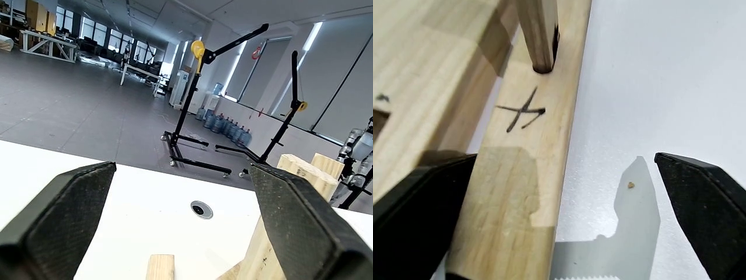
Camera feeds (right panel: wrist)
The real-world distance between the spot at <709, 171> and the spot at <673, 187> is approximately 2 centimeters.
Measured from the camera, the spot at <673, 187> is 9 centimeters away.
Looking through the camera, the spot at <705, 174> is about 7 centimeters away.
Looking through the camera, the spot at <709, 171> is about 7 centimeters away.
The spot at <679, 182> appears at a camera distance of 8 centimeters.
